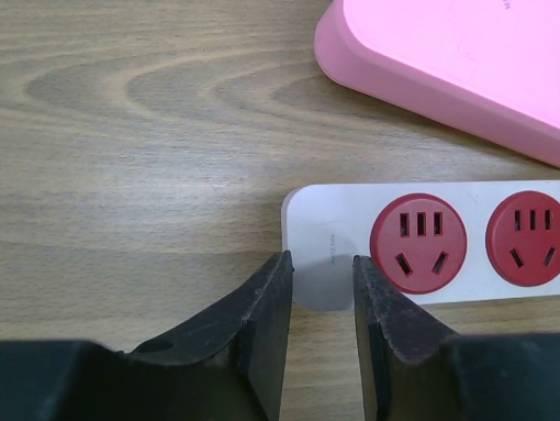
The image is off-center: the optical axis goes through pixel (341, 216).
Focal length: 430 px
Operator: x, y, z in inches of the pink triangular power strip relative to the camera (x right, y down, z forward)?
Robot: [1.9, -2.3, 5.8]
